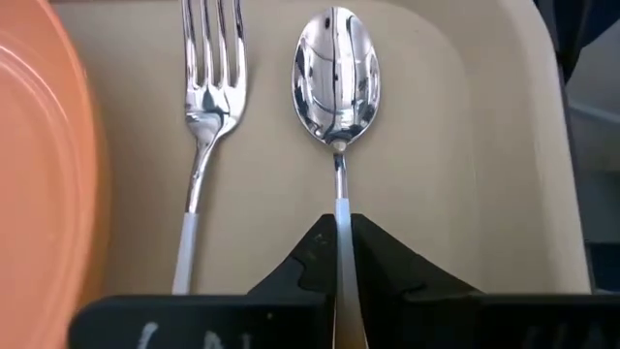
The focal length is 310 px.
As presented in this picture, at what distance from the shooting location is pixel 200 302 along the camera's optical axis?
3.5 cm

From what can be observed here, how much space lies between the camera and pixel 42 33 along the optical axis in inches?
4.70

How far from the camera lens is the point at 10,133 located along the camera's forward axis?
12.2 cm

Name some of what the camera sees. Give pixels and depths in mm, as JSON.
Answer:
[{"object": "fork", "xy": [214, 88], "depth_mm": 133}, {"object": "spoon", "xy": [336, 78], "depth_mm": 121}]

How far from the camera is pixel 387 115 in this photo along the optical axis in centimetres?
13.0

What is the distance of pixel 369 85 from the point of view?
0.396 feet

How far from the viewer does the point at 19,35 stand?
0.12 metres

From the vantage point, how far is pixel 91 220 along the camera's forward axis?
102mm

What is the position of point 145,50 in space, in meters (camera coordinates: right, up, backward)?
(-0.078, 0.059, -0.146)

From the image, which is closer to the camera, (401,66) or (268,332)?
(268,332)

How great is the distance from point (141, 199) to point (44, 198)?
3.2cm

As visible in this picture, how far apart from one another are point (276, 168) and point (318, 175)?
0.058 ft

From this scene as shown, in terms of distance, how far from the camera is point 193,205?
0.12 m

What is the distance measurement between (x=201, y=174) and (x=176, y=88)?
45 mm

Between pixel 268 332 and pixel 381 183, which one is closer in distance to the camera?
pixel 268 332

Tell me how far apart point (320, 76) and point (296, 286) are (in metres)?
0.09

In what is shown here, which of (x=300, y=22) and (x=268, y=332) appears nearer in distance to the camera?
(x=268, y=332)

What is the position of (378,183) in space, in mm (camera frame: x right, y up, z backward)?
(26, -2, -124)
